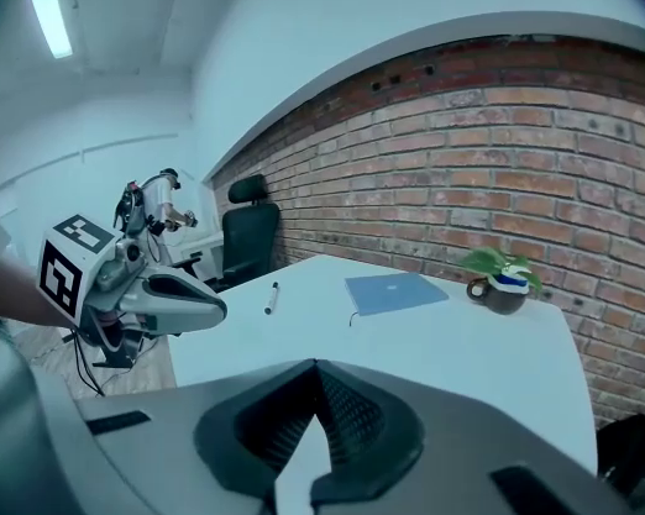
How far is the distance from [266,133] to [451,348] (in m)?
1.372

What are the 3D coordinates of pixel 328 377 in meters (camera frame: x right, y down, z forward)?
(0.003, 0.064, 0.089)

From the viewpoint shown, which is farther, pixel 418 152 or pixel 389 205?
pixel 389 205

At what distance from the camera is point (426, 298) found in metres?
0.387

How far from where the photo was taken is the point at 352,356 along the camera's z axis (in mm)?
261

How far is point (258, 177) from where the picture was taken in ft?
3.893

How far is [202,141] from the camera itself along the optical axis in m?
1.708

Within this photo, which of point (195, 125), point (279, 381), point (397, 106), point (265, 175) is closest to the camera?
point (279, 381)

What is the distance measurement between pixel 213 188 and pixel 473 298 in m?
2.764

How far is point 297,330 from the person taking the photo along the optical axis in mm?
334

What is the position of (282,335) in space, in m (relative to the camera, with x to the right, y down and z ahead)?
(-0.075, 0.144, 0.324)

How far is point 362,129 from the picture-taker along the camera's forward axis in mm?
632

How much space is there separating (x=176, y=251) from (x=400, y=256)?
211.4cm

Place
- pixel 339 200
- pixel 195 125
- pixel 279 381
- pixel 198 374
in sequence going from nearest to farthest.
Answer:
pixel 279 381, pixel 198 374, pixel 339 200, pixel 195 125

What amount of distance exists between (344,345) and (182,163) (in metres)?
2.806

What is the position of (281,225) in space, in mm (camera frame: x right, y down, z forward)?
(-269, -211, 1195)

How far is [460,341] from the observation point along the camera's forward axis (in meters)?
0.251

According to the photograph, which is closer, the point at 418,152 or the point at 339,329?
the point at 339,329

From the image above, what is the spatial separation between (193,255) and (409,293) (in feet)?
5.966

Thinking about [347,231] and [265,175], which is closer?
[347,231]

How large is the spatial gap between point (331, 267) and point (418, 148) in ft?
1.583

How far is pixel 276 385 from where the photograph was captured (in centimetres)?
7.3

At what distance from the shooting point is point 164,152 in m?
1.745
